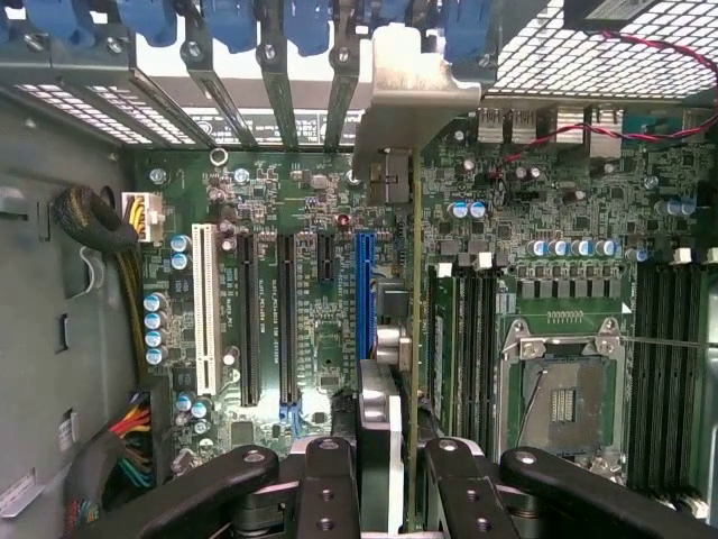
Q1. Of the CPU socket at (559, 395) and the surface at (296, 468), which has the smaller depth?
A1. the surface at (296, 468)

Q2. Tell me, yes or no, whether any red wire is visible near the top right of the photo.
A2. Yes, a red wire runs across the top right area.

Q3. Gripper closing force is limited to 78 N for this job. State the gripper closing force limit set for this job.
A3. 78 N

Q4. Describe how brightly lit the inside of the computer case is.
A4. Fairly bright and clearly visible

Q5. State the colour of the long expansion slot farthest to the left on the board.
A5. The leftmost long slot is an off-white cream colour.

